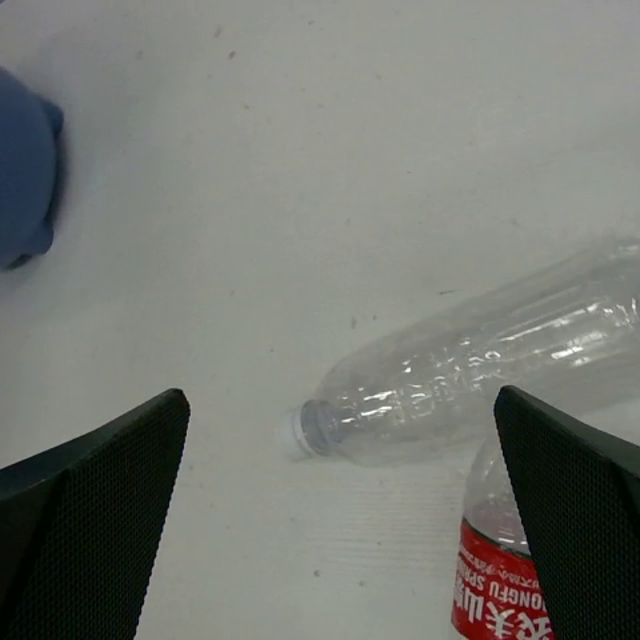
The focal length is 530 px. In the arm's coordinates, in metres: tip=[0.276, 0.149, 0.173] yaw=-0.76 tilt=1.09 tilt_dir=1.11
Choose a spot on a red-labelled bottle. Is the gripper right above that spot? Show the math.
Red-labelled bottle: at (496, 587)
Spot straight below the gripper: (489, 394)
Gap right in the image ≈ 0.017 m
Gap up in the image ≈ -0.079 m
Image right, in the arm's axes = (cos(yaw), sin(yaw)) = (cos(-0.76), sin(-0.76)) = (0.725, -0.689)
Image up, in the arm's axes = (-sin(yaw), cos(yaw)) = (0.689, 0.725)
Move = gap right × image right + gap up × image up = 0.017 × (0.725, -0.689) + (-0.079) × (0.689, 0.725) = (-0.042, -0.069) m
New position = tip + move = (0.276, 0.149) + (-0.042, -0.069) = (0.234, 0.080) m
Length of the move = √((-0.042)² + (-0.069)²) = 0.081 m
Lined up (within 0.02 m)? 0.081 ≥ 0.02, so no
